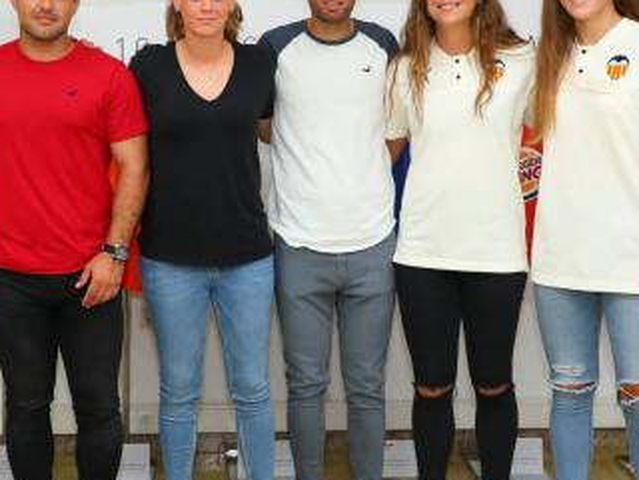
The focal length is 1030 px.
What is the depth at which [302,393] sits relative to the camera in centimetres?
265

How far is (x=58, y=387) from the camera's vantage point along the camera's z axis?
353 cm

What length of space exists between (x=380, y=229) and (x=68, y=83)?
2.67 feet

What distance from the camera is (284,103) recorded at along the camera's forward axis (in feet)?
8.19

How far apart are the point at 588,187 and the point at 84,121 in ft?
3.75

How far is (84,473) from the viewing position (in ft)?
8.40

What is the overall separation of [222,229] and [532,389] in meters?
1.65

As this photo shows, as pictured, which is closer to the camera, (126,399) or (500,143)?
(500,143)

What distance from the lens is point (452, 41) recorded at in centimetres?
248

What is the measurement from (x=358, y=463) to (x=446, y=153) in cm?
86

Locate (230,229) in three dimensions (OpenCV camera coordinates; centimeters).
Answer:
(-21, -3, 243)

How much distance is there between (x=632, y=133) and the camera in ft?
7.59

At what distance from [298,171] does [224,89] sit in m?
0.27

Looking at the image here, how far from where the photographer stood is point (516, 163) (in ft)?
8.07

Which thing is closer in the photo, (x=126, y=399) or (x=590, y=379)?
(x=590, y=379)

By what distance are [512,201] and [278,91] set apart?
24.3 inches

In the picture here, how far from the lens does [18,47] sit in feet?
7.81

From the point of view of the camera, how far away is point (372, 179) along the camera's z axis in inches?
98.3

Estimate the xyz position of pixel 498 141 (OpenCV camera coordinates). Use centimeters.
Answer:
(41, -23, 242)

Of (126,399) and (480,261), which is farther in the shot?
(126,399)

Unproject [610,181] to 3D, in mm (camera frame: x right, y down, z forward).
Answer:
(643, -132, 2332)
